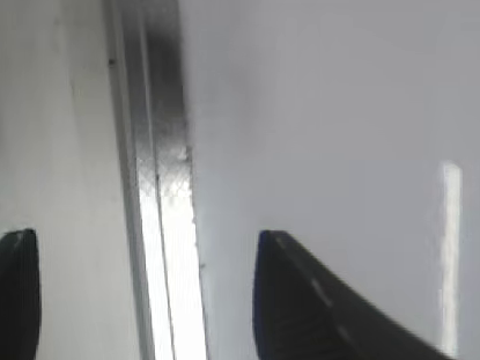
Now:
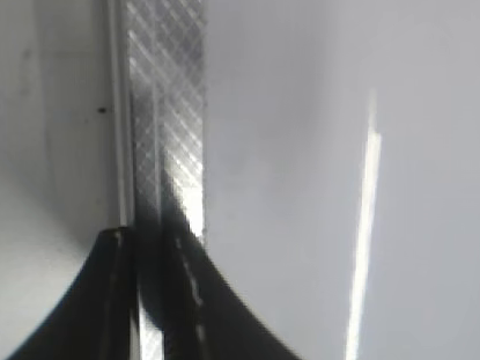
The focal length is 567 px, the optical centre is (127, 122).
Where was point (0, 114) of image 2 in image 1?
[37, 68]
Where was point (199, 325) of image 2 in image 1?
on the gripper
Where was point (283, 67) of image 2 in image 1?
[241, 31]
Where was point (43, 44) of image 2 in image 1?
[64, 18]
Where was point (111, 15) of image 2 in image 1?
out of view
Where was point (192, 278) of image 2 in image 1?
on the gripper
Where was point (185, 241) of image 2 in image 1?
on the gripper
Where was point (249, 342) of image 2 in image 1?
on the gripper
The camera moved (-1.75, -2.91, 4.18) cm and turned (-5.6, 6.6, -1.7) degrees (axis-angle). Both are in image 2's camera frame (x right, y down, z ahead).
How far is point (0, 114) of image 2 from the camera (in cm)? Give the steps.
In image 1: (37, 68)
Lens distortion: small
Corrected for the turn = (37, 68) rotated by (5.6, -6.6, 1.7) degrees = (-31, 5)
Disparity in y = 5 - 114 = -109 px
Pixels from centre = 5 - 122 = -117 px
Depth = (focal length * move down - pixels from centre * move ahead) / disparity = (567 * (-2.91) - (-117) * 4.18) / (-109) = (-1649.97 - (-489.06)) / (-109) = -1160.91 / (-109) = 10.7 cm
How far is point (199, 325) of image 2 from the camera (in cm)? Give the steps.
In image 1: it moves with the camera, so can't triangulate
Depth by eye: about 8.1 cm
